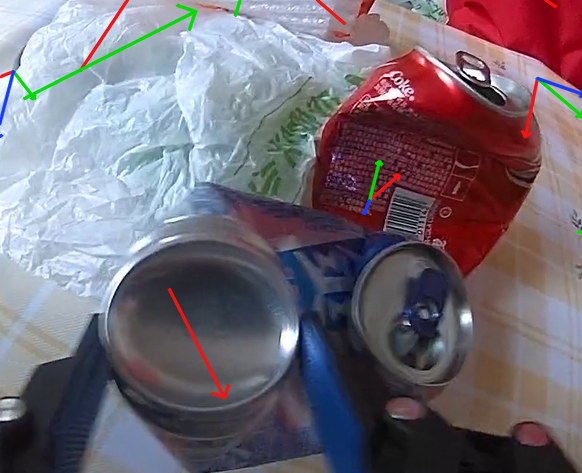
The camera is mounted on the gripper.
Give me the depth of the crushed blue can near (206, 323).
Roughly 10.9 centimeters.
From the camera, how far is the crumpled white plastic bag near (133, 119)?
Roughly 15.9 centimeters.
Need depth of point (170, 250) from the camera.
Roughly 10.9 centimeters.
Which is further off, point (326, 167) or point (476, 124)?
Point (326, 167).
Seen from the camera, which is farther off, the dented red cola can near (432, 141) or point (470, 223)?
Point (470, 223).
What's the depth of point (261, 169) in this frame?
Roughly 15.6 centimeters.
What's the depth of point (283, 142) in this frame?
Roughly 16.6 centimeters.
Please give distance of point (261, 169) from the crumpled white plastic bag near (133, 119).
Roughly 5.3 centimeters.
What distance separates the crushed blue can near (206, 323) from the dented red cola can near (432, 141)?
Roughly 10.6 centimeters.
